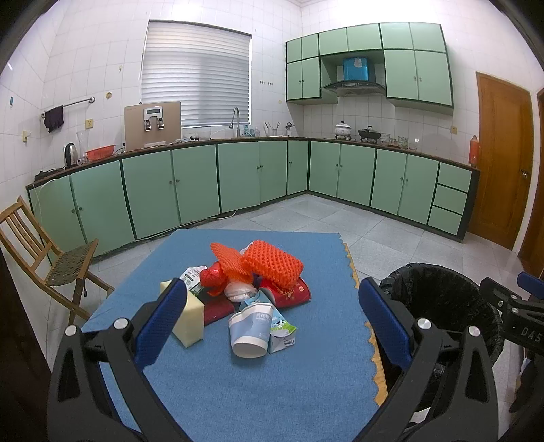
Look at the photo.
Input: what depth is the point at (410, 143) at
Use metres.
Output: ~2.095 metres
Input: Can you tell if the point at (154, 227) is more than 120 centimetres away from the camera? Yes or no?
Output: yes
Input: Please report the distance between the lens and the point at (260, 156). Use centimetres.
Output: ~213.8 centimetres
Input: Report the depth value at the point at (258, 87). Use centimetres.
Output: ~241.3 centimetres
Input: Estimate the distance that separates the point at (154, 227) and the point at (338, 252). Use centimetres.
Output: ~159.1 centimetres
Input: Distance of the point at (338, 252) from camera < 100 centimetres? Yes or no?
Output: yes
